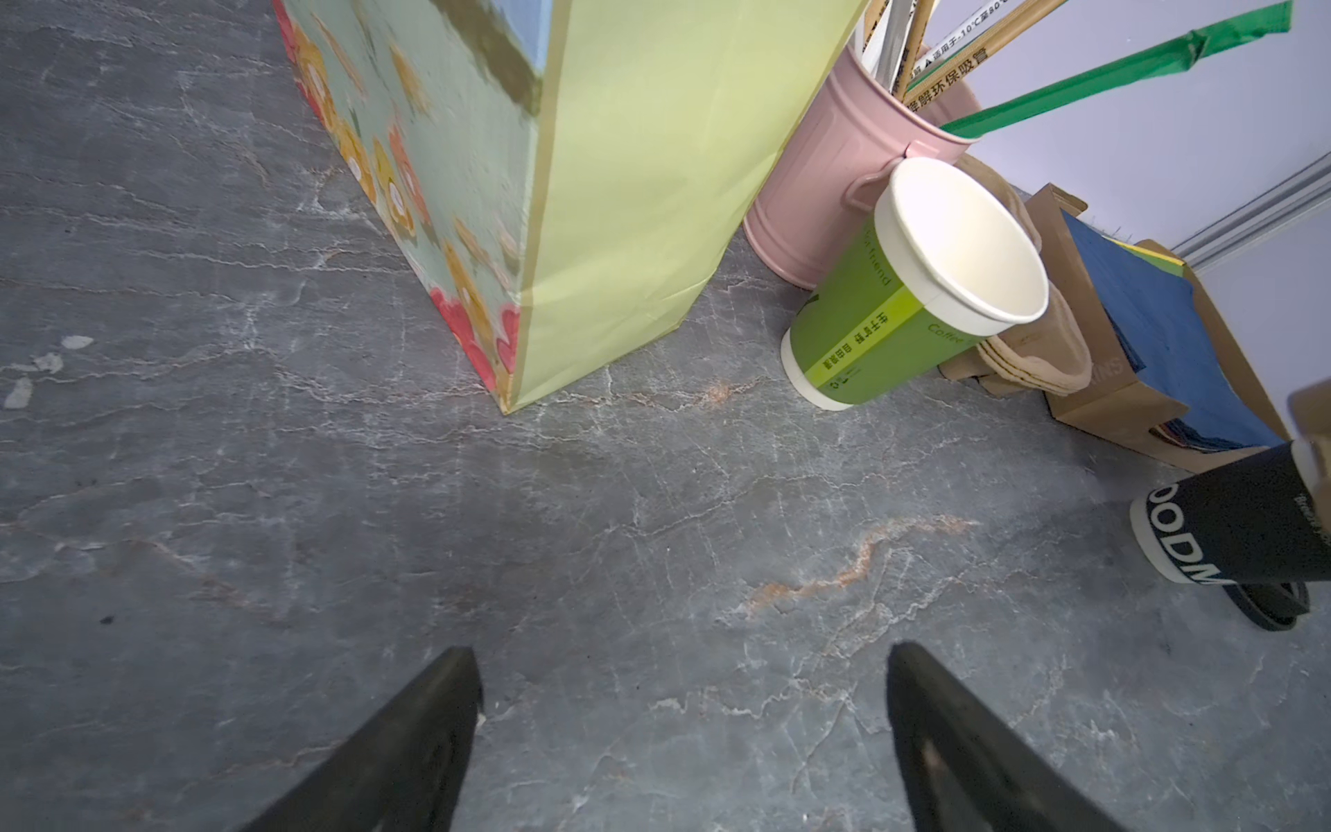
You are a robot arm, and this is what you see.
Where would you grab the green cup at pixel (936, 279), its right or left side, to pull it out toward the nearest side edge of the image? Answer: Right.
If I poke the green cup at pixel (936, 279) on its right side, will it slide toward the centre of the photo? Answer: Yes.
